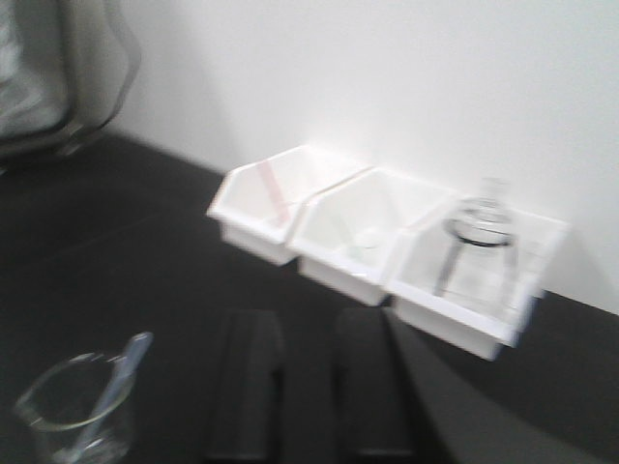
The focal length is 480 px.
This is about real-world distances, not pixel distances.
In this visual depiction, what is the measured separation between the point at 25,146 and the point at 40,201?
7.68 inches

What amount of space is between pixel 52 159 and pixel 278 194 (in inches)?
22.72

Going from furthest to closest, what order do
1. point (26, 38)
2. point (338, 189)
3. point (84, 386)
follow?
1. point (26, 38)
2. point (338, 189)
3. point (84, 386)

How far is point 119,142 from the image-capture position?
1201 millimetres

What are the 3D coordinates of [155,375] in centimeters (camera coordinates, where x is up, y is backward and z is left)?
(-17.4, -52.3, 17.0)

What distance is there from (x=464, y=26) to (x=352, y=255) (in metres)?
0.358

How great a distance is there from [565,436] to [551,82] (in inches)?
16.58

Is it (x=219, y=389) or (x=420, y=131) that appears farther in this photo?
(x=420, y=131)

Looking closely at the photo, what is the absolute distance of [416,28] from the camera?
699mm

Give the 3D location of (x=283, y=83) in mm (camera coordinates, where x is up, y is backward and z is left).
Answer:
(243, -879, 50)

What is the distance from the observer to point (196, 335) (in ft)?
1.920

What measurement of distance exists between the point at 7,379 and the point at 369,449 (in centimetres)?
56.7

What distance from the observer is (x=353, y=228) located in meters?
0.780

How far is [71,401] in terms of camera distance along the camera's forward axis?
1.351 feet

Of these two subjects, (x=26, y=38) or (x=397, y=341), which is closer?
(x=397, y=341)

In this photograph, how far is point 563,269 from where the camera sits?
69.9cm

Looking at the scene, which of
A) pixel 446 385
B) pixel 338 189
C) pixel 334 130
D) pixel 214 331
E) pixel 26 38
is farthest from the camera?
pixel 26 38

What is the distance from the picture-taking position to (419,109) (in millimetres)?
742

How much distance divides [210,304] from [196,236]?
0.624 ft

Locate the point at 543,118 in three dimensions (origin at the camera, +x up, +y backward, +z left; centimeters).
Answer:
(13.0, -64.4, -30.9)

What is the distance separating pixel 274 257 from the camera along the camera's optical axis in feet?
2.430

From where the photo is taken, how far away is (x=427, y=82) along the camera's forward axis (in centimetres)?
71.8

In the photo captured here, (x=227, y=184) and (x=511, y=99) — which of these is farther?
(x=227, y=184)
